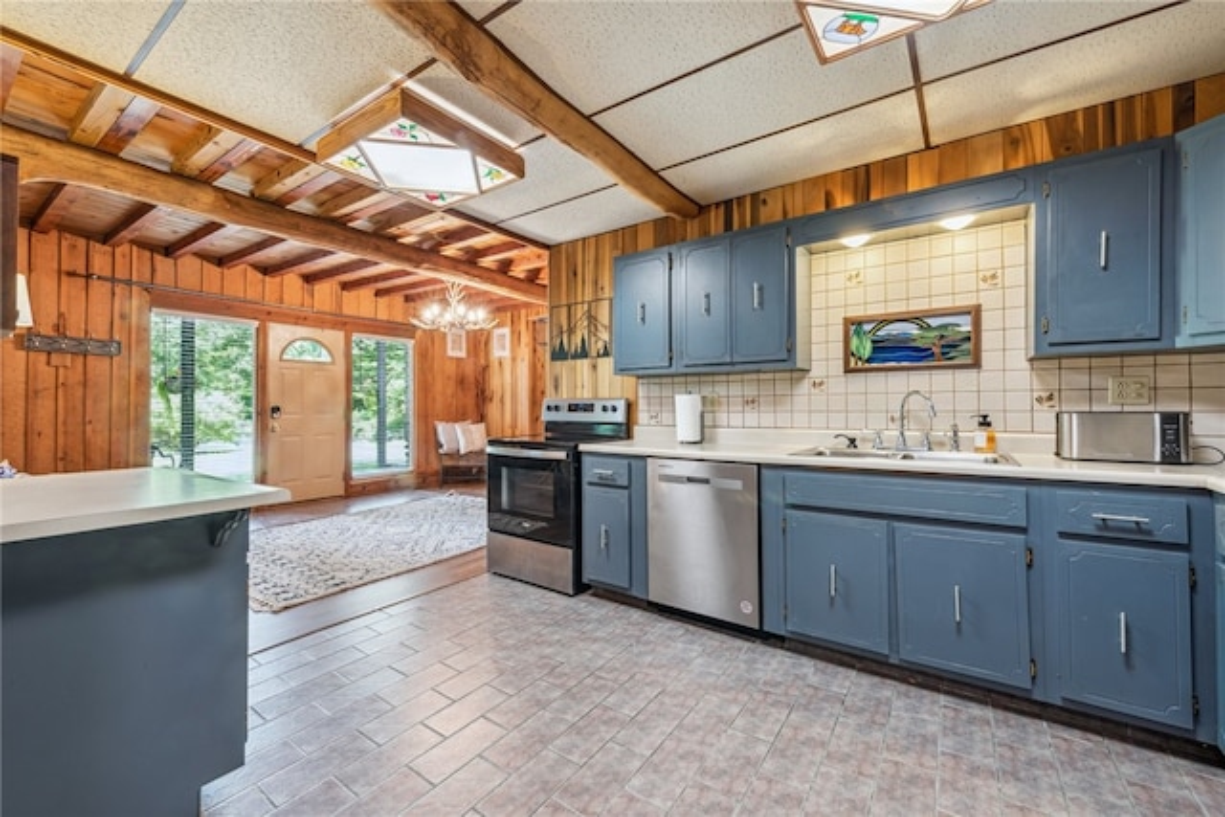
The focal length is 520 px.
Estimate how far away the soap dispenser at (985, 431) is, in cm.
241.8
